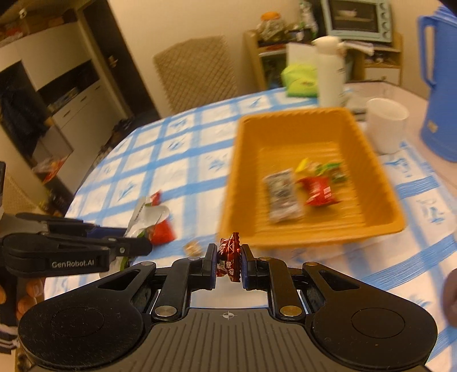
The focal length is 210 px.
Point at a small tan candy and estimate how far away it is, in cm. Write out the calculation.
Position in the image: (192, 247)
Edge pixels: (183, 250), (202, 247)
Size in pixels = sqrt((202 - 183)**2 + (250 - 247)**2) = 19 px
True size ~ 2.8 cm
Distance from the camera = focal length * true size / size in pixels = 210 * 2.8 / 19 = 30.9 cm
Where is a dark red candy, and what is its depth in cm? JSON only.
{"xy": [228, 254], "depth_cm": 12.7}
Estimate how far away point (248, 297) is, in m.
0.239
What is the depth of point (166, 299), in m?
0.063
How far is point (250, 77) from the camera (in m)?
1.267
